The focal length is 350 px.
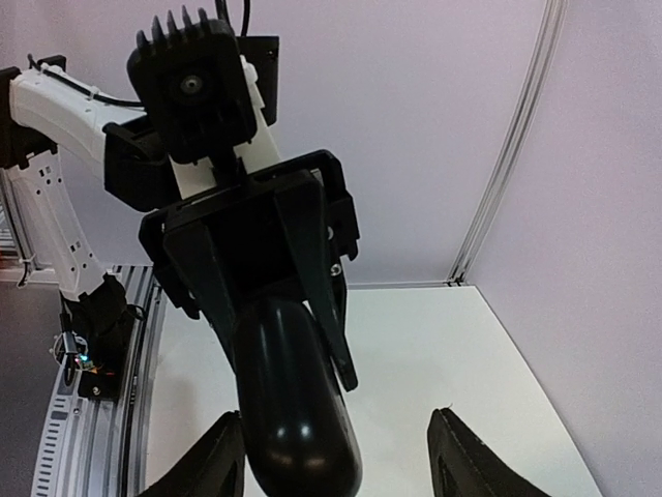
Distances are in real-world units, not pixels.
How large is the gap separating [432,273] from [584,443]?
1.787 ft

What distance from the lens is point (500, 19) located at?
51.8cm

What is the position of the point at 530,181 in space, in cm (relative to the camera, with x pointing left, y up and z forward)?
(-41.1, 13.7, 64.7)

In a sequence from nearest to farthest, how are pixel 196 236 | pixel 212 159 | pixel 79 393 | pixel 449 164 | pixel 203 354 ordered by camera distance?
pixel 196 236 → pixel 212 159 → pixel 79 393 → pixel 203 354 → pixel 449 164

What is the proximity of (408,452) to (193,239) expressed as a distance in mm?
474

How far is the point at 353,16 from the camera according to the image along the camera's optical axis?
482mm

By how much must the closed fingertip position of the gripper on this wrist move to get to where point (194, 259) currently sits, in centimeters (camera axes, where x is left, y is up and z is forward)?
(5.2, 4.8, 3.2)

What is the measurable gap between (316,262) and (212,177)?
0.072m

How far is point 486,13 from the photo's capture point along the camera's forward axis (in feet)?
1.672

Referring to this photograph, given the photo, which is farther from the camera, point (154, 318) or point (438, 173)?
point (438, 173)

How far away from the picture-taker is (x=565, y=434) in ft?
1.603

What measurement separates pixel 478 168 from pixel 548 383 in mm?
475

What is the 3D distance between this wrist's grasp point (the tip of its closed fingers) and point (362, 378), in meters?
0.494

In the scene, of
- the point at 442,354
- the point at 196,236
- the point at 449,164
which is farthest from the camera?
the point at 449,164

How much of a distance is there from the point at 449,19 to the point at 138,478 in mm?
855

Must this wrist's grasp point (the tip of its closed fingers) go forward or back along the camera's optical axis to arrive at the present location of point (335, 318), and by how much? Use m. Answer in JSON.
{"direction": "forward", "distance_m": 0.020}

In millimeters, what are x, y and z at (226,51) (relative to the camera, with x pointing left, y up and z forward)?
(33, 60, 94)

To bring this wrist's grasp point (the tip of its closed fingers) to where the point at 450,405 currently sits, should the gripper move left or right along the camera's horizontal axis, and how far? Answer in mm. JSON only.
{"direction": "right", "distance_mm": 197}

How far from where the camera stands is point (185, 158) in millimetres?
119

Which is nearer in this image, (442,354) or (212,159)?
(212,159)

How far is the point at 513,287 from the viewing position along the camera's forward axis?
27.42 inches

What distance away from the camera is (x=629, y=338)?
41.1 cm

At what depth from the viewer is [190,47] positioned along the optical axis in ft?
0.288

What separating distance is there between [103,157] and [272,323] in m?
0.237

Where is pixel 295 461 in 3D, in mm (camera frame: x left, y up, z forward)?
(8, -45, 65)

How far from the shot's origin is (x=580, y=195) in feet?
1.710

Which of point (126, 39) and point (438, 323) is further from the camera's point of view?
point (438, 323)
